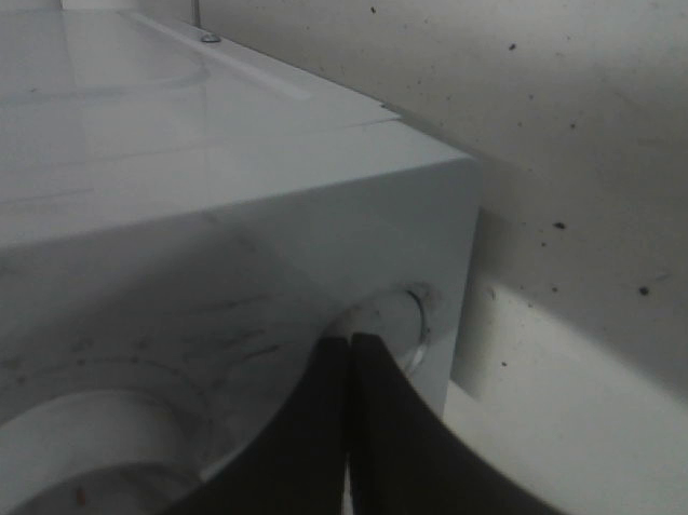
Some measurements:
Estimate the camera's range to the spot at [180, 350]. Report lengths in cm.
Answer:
9.8 centimetres, roughly.
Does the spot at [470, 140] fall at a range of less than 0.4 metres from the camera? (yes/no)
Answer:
Yes
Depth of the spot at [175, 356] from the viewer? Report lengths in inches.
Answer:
Close to 3.9 inches.
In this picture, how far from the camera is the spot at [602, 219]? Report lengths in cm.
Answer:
Its depth is about 12.1 centimetres.
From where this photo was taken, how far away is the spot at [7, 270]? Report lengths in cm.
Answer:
Close to 8.0 centimetres.
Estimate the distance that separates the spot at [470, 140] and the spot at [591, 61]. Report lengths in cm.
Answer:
4.0 centimetres
